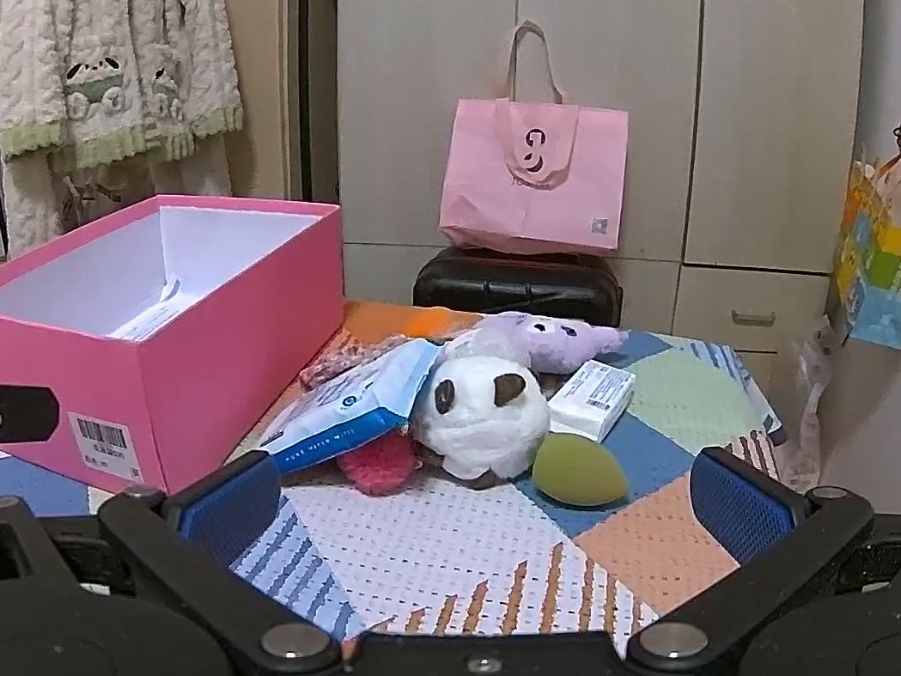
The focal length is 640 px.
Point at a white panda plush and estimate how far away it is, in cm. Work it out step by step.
Pixel: (481, 411)
Opposite edges: (424, 387), (538, 448)
Size in pixels = sqrt((538 - 424)**2 + (448 - 387)**2) = 129 px
Actual size ~ 7.3 cm
Depth = focal length * actual size / size in pixels = 640 * 7.3 / 129 = 36.2 cm
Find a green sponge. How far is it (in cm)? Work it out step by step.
Pixel: (576, 469)
Opposite edges: (536, 457), (627, 487)
Size in pixels = sqrt((627 - 536)**2 + (487 - 457)**2) = 96 px
Actual size ~ 5.4 cm
Depth = focal length * actual size / size in pixels = 640 * 5.4 / 96 = 36.0 cm
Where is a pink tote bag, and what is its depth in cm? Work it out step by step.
Pixel: (533, 174)
Opposite edges: (452, 128), (626, 149)
Size in pixels = sqrt((626 - 452)**2 + (149 - 128)**2) = 175 px
Actual size ~ 31.0 cm
Depth = focal length * actual size / size in pixels = 640 * 31.0 / 175 = 113.4 cm
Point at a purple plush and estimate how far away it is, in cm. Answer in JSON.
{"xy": [557, 345], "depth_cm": 47.2}
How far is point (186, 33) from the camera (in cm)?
111.1
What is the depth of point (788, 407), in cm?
123.2
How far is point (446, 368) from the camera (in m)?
0.368
